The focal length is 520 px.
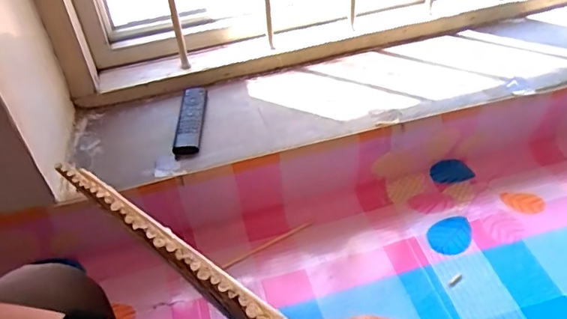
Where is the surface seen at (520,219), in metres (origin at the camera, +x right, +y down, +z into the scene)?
(0.412, 0.105, 0.908)

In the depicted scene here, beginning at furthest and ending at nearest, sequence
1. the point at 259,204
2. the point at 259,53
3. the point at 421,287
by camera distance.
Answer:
the point at 259,53 → the point at 259,204 → the point at 421,287

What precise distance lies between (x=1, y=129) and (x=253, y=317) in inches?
21.53

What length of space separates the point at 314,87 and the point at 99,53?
1.335 ft

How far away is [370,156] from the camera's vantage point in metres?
0.916

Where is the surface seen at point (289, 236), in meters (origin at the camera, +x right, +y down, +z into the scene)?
(0.011, 0.135, 0.921)

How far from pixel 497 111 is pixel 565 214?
213 millimetres

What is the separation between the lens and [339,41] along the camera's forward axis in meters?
1.027

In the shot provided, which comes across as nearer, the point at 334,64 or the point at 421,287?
the point at 421,287

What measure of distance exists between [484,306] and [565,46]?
0.537 m

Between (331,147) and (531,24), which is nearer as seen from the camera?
(331,147)

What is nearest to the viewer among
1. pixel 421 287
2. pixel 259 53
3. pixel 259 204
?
pixel 421 287

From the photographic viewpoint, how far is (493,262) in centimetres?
83.5

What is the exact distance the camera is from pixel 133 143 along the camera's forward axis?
923 millimetres

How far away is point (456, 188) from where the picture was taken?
0.959m

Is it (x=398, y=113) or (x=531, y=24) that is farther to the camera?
(x=531, y=24)

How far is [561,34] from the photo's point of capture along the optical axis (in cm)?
100.9

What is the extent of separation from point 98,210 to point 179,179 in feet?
0.441

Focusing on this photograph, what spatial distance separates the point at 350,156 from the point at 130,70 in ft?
1.455

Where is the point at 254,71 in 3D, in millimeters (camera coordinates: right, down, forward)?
(-55, -169, 1003)

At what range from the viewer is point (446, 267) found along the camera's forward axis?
842 mm

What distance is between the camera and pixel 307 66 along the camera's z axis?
3.335 feet

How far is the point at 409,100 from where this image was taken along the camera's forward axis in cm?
91.5
